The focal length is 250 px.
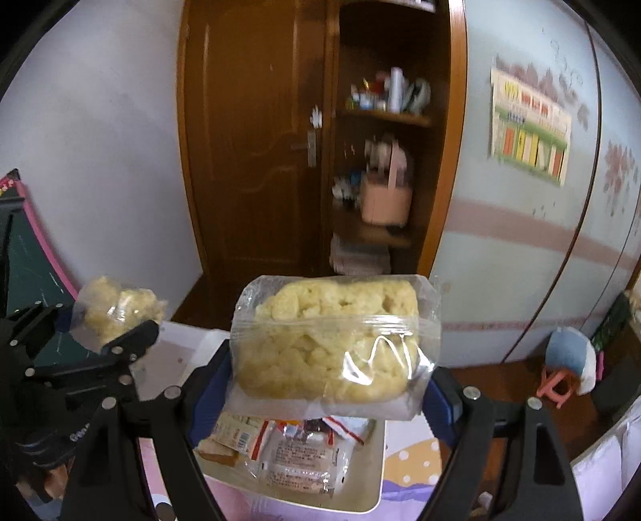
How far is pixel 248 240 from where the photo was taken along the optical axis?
152.6 centimetres

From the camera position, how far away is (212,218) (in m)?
1.448

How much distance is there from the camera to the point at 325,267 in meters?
1.535

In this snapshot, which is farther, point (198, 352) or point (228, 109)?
point (228, 109)

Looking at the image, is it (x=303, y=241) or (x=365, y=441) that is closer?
(x=365, y=441)

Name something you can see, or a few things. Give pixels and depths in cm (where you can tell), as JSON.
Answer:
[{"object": "small stool", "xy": [557, 385]}, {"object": "white bin", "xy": [377, 473], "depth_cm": 22.9}]

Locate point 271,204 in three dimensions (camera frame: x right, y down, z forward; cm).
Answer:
(-29.3, -41.6, 137.4)

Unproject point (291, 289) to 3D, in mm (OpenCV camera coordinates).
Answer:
(-13, 6, 104)

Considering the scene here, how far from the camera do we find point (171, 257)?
1.267 meters

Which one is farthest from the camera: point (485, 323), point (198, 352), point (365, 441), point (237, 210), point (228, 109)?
point (237, 210)

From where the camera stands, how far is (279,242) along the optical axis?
59.82 inches

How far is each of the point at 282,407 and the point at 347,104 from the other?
1123 mm

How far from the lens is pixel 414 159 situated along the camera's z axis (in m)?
0.748

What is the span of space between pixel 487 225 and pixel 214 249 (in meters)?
1.594

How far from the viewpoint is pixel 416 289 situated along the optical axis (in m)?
0.105

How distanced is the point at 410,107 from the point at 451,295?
70.0cm

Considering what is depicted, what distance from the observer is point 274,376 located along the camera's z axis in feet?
0.291

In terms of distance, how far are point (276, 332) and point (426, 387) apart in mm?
64
